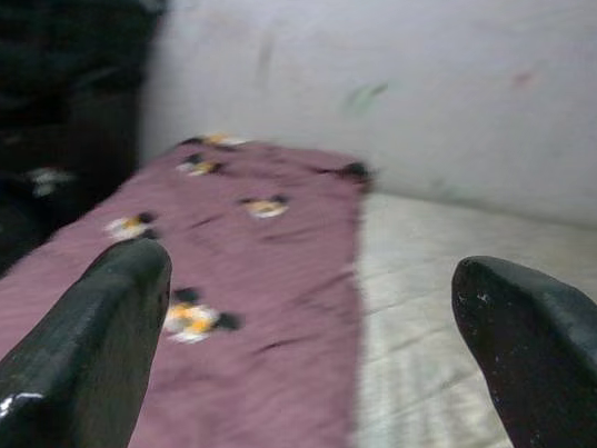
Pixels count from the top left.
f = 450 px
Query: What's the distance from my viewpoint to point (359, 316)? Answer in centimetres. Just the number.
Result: 78.7
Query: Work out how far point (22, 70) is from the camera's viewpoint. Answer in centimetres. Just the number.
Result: 102.0
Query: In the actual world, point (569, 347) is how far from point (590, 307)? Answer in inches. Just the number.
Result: 0.4
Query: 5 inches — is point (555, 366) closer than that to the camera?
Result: Yes.
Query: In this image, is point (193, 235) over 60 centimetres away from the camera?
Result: Yes.
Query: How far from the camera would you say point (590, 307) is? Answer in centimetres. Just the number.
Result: 7.3
